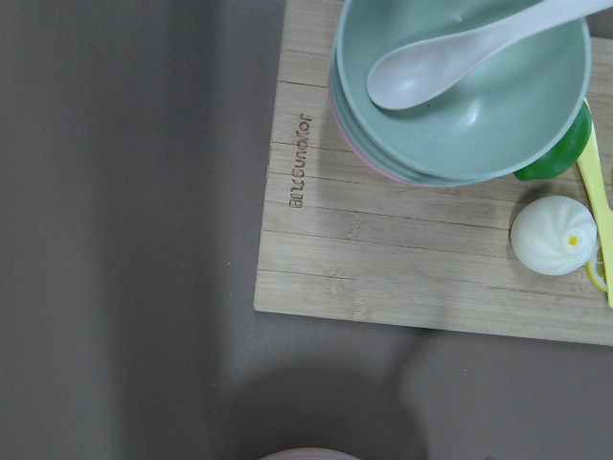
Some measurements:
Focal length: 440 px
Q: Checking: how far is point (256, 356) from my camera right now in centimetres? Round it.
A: 36
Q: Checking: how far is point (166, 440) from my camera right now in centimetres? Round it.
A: 37
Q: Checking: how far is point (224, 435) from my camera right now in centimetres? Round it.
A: 37
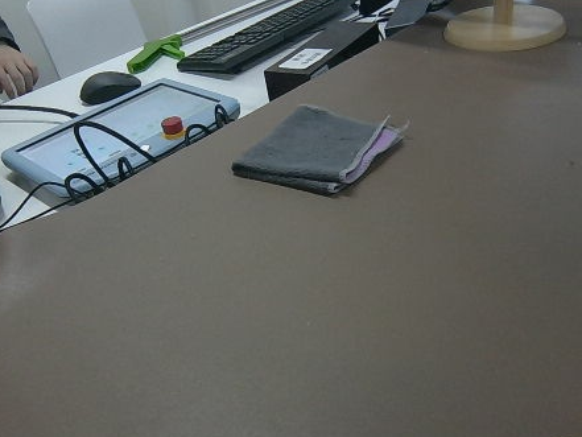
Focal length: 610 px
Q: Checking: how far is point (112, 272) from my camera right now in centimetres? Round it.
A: 47
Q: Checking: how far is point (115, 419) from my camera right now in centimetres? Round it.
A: 35
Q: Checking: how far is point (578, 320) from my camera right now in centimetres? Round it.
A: 36
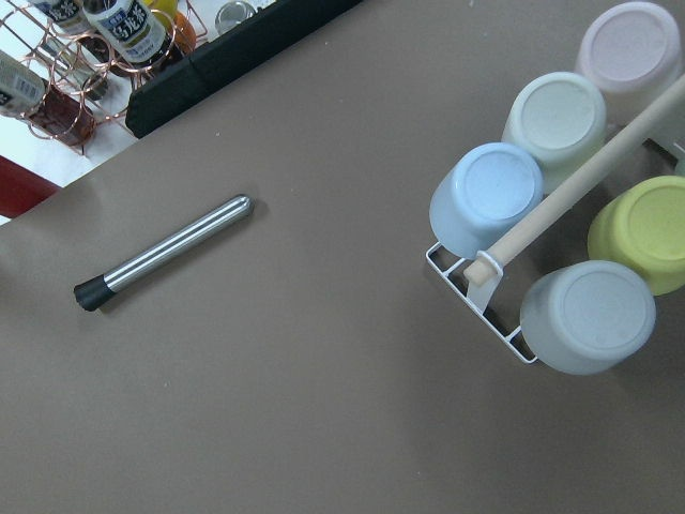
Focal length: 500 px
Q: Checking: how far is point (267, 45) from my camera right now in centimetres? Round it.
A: 56
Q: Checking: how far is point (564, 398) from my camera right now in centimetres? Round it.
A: 42
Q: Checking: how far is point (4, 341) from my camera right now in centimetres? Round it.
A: 55
